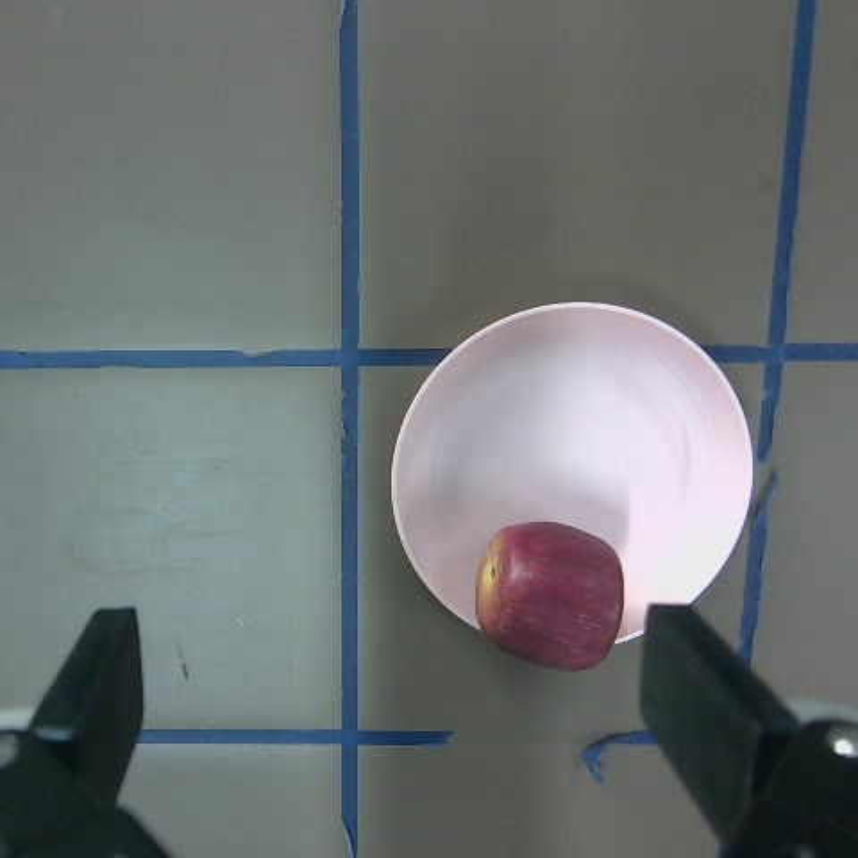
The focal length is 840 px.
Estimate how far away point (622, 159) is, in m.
0.453
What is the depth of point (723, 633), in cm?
50.2
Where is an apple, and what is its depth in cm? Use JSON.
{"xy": [551, 580], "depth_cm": 42.1}
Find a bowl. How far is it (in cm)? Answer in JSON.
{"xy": [583, 415], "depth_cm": 47.4}
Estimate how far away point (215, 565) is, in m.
0.501
